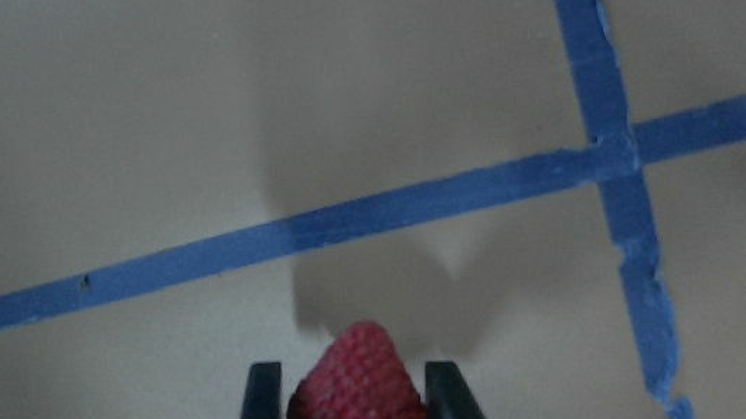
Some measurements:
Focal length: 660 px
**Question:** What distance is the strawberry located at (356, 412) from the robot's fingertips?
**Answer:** Approx. 26 millimeters.

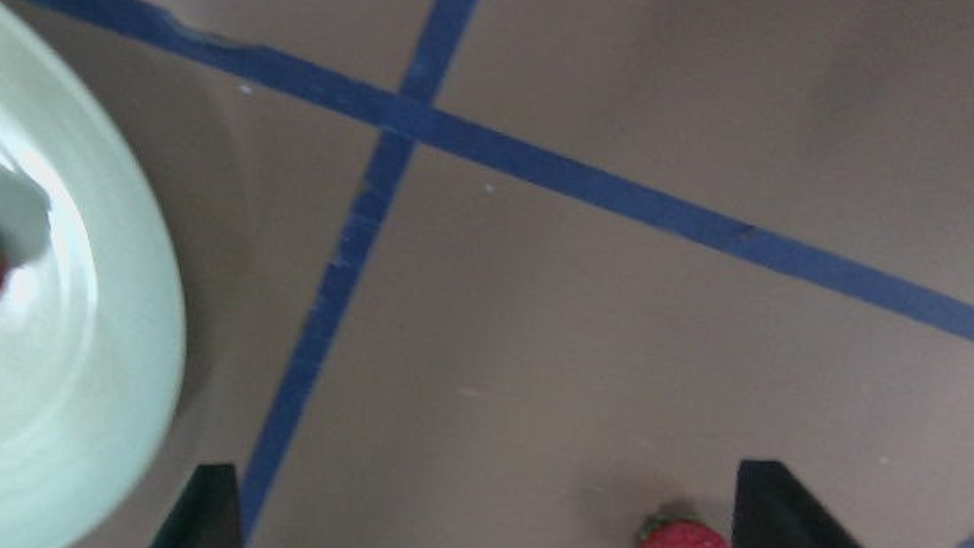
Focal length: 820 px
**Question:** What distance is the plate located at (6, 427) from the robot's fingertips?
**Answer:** Approx. 155 millimeters.

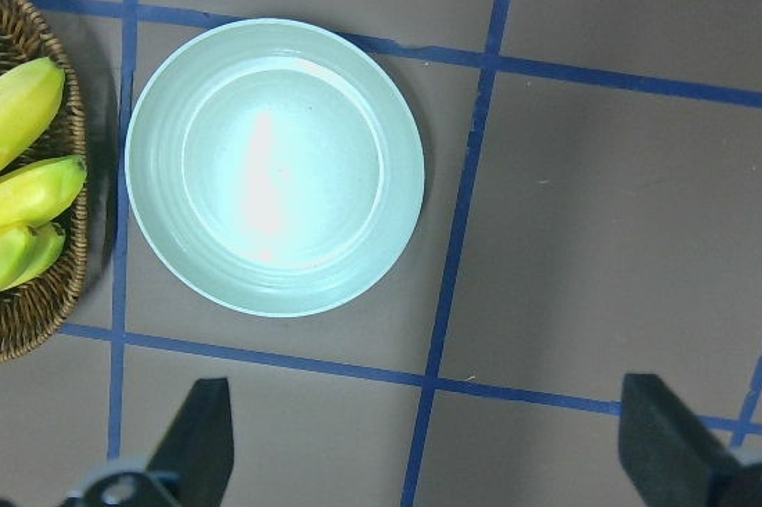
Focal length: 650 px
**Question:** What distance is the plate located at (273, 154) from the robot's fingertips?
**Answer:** Approx. 307 millimeters.

